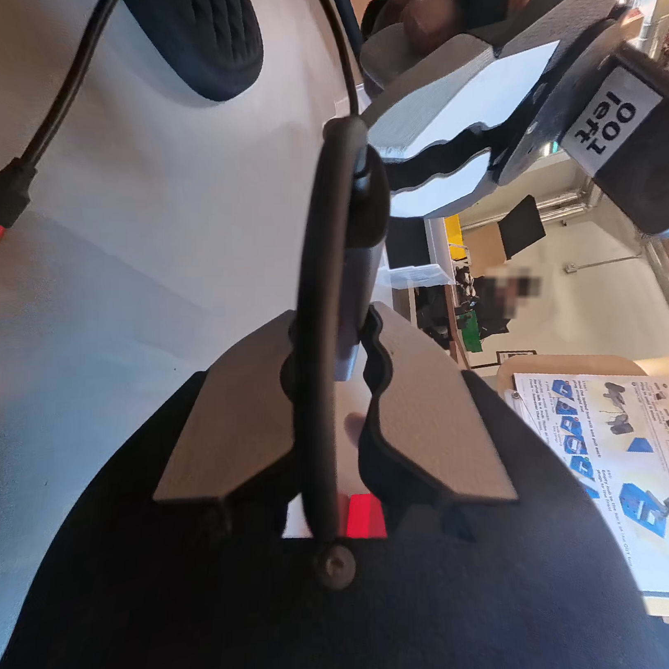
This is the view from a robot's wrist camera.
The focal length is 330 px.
Q: How much more distant than the point at (450, 455) is the point at (492, 101), in centimetres? Roughly is fine. Reply in plain English.
A: The distance from the camera to the point at (492, 101) minus the distance to the point at (450, 455) comes out to 5 centimetres.
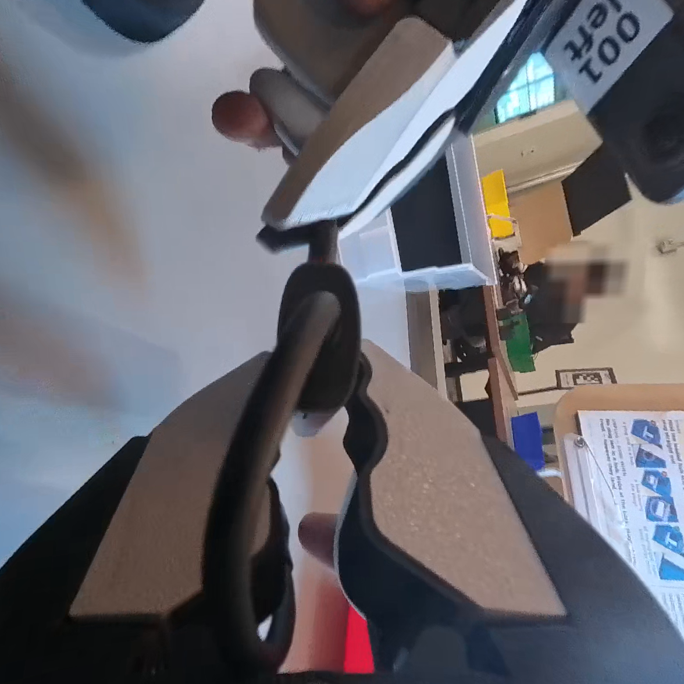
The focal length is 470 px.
Q: How much more distant than the point at (241, 406) is the point at (166, 412), in centimetres? Roughly is fine. Reply in plain English.
A: The distance from the camera to the point at (166, 412) minus the distance to the point at (241, 406) comes out to 8 centimetres.
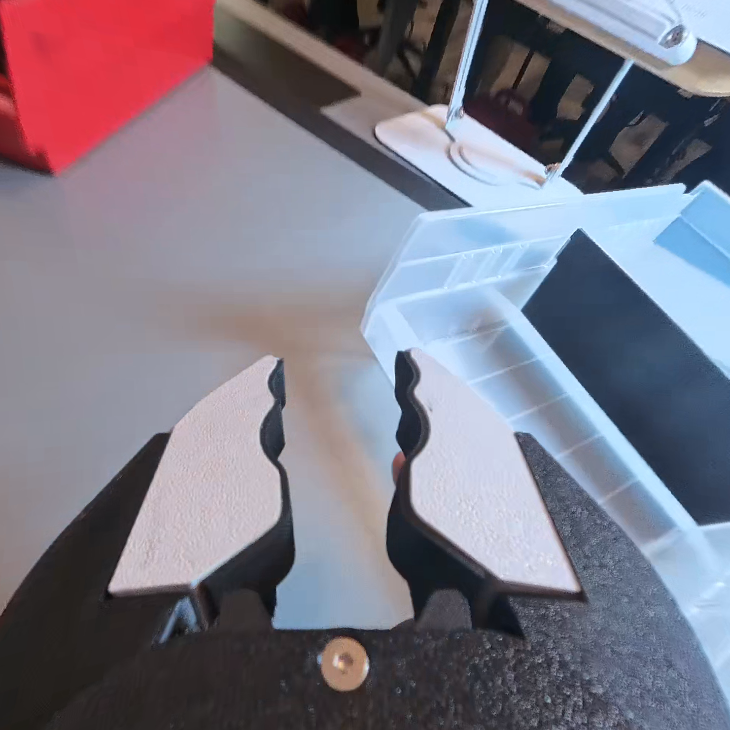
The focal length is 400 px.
Q: How much more distant than the point at (45, 542) is the point at (24, 261), in centimetres? Roughly is fine. Reply in plain English.
A: The distance from the camera to the point at (24, 261) minus the distance to the point at (45, 542) comes out to 8 centimetres.
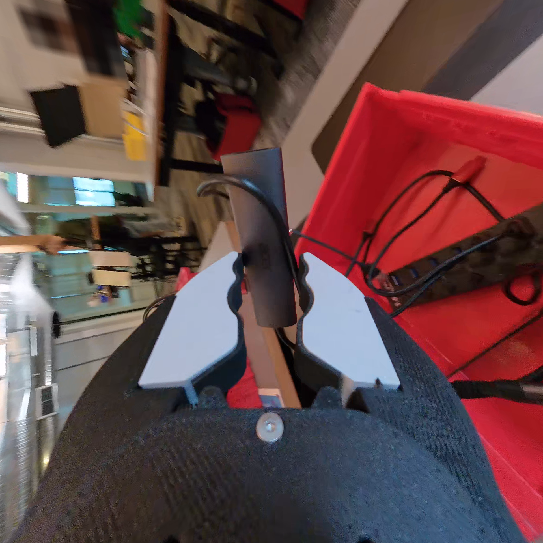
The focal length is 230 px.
Q: How much more distant than the point at (269, 241) is the point at (527, 382), in centimetres? Roughly is fine. Reply in plain English.
A: The distance from the camera to the point at (527, 382) minus the distance to the point at (269, 241) comes out to 5 centimetres.
